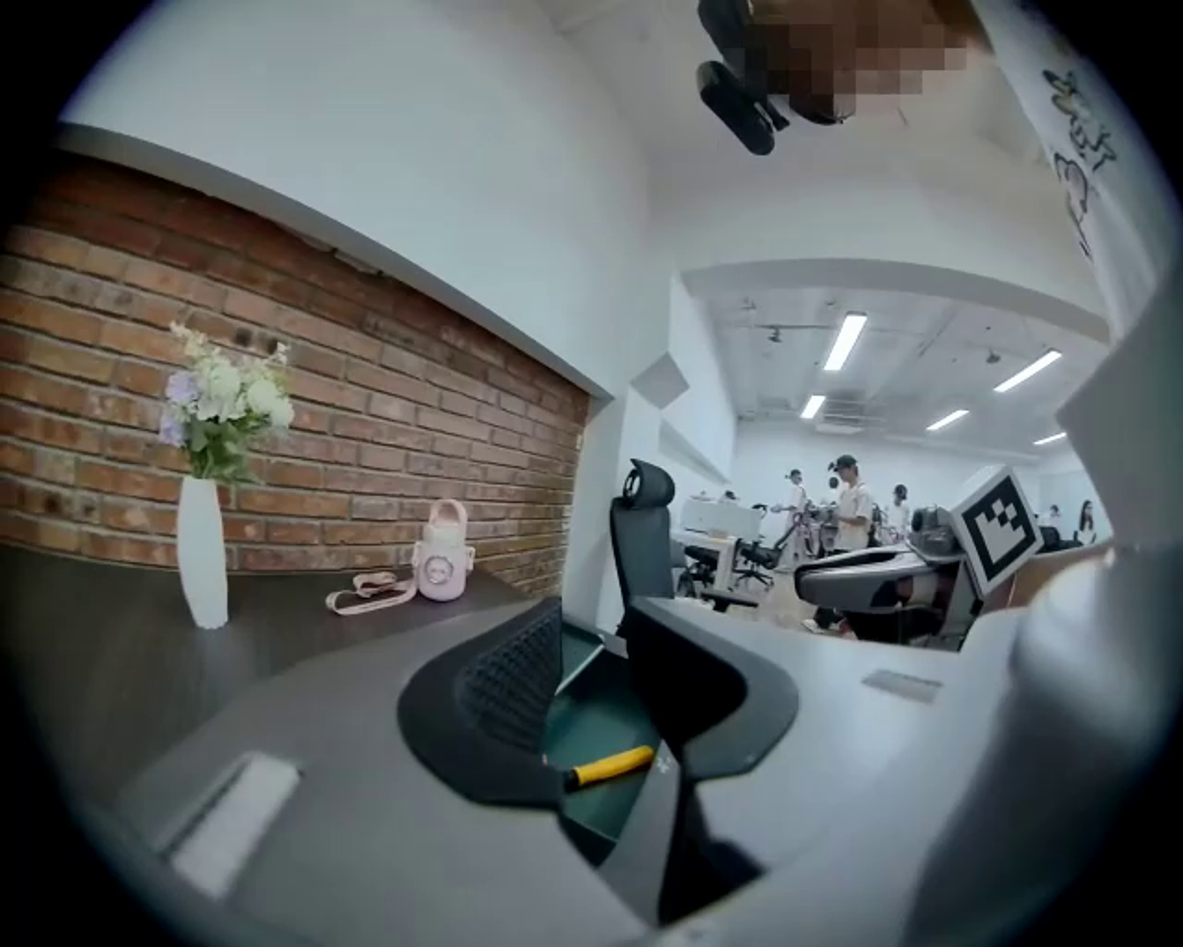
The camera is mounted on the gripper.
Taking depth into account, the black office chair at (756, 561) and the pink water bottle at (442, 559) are 3.78 m apart.
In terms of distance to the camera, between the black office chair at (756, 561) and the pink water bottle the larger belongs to the black office chair.
